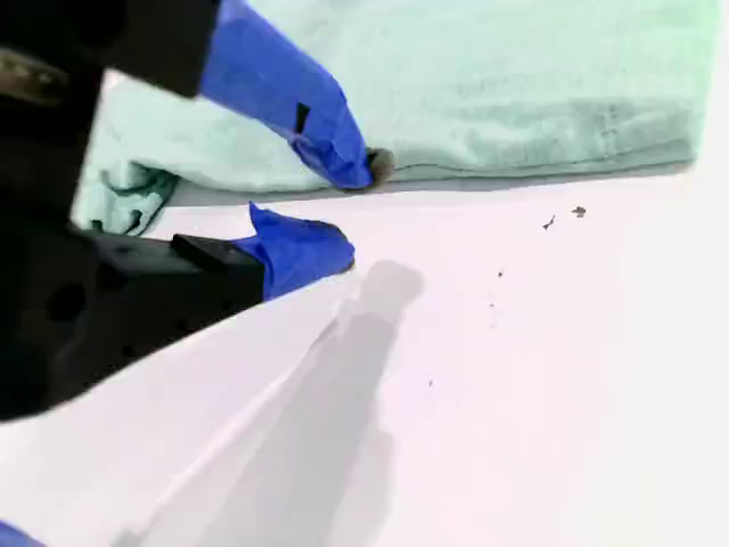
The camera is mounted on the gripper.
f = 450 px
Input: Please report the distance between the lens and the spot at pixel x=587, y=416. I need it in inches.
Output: 3.5
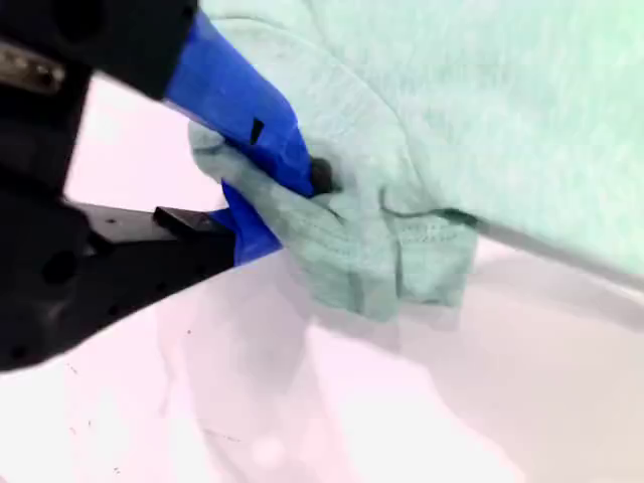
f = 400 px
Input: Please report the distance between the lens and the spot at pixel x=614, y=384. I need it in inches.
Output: 2.7
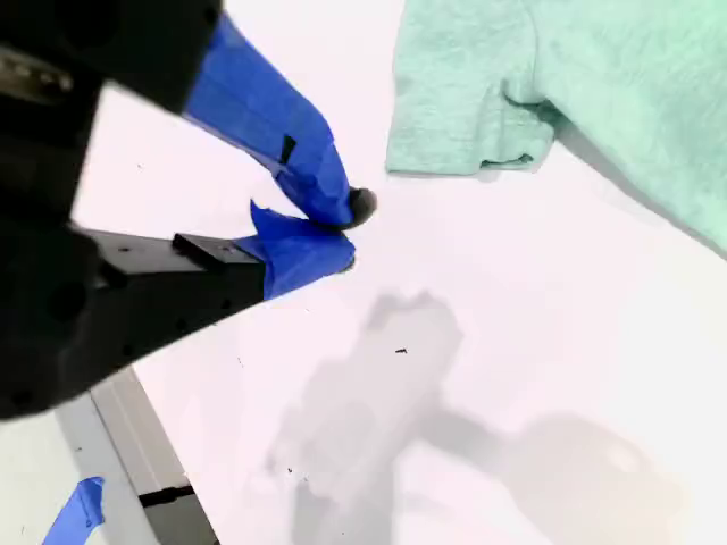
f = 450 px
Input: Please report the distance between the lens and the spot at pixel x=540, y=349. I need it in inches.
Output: 5.6
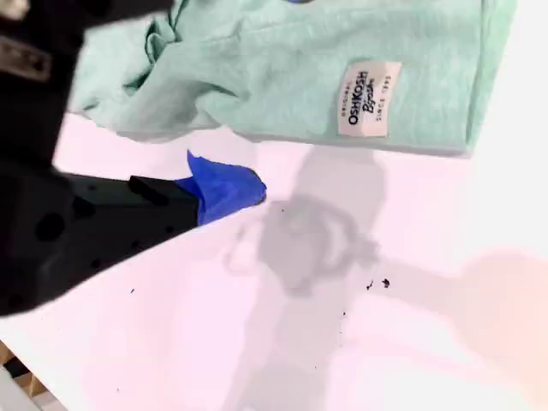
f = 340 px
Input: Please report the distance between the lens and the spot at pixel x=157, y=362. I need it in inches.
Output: 8.9
